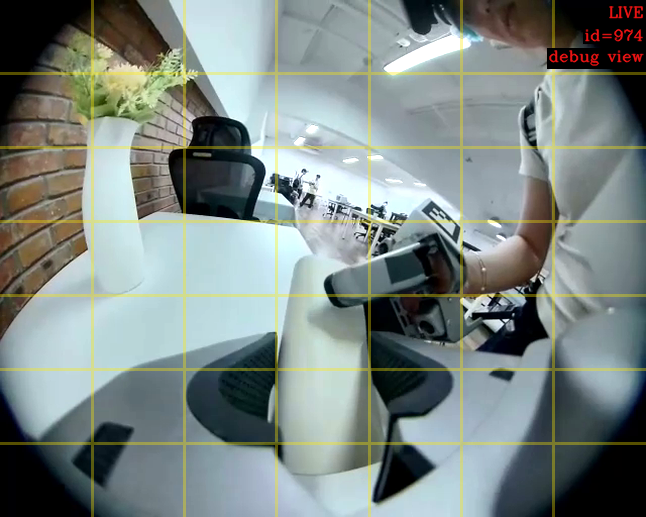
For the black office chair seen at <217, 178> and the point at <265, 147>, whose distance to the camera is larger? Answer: the point at <265, 147>
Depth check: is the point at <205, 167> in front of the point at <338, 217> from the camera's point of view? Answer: yes
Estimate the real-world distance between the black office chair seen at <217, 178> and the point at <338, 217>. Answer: 5.28 metres
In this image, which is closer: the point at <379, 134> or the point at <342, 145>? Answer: the point at <379, 134>
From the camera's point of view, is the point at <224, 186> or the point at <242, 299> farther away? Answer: the point at <224, 186>
